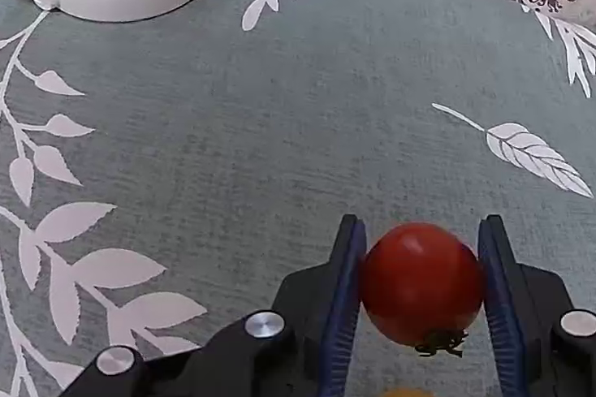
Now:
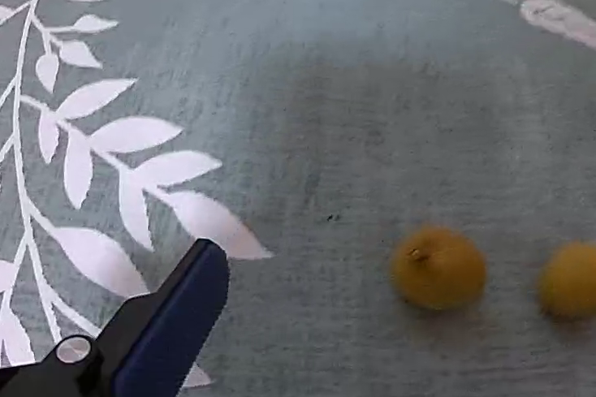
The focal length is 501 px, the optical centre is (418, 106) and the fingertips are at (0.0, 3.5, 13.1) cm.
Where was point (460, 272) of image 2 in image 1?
out of view
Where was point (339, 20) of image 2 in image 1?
[316, 151]
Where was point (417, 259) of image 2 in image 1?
out of view
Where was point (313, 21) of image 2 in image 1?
[290, 150]
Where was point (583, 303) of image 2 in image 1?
out of view
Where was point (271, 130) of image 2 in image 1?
[252, 277]
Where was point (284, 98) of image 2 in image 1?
[264, 243]
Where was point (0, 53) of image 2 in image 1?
out of view
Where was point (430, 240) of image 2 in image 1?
out of view
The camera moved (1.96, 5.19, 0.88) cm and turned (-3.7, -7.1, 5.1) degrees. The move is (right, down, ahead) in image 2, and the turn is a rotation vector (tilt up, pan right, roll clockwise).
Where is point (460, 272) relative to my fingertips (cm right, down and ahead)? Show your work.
In image 1: out of view, so can't triangulate
Depth by eye ≈ 14.3 cm
Right of the camera ≈ 1.3 cm
Down from the camera ≈ 4.9 cm
Offset = (right, down, depth) - fingertips = (1.3, 4.9, 14.3) - (0.0, 3.5, 13.1) = (1.3, 1.4, 1.2) cm
Would closing now pinch that exact spot? maybe
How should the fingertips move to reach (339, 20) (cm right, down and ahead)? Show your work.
In image 1: (316, 151)
Lens distortion: small
Without the rotation = (316, 151) rotated by (3.7, 7.1, -5.1) degrees = (382, 124)
Shift in y = 124 - 20 = 104 px
Pixels from centre = 124 - 106 = 18 px
Depth = (focal length * move down - pixels from centre * move ahead) / shift = (501 * 5.19 - 18 * 0.88) / 104 = (2600.19 - 15.84) / 104 = 2584.35 / 104 = 24.8 cm
Right of the camera = (x - centre x) * depth / focal length = (339 - 418) * 24.8 / 501 = -3.9 cm
Down from the camera = (y - centre y) * depth / focal length = (20 - 106) * 24.8 / 501 = -4.3 cm
Offset = (right, down, depth) - fingertips = (-3.9, -4.3, 24.8) - (0.0, 3.5, 13.1) = (-3.9, -7.8, 11.7) cm
Would closing now pinch that exact spot? no
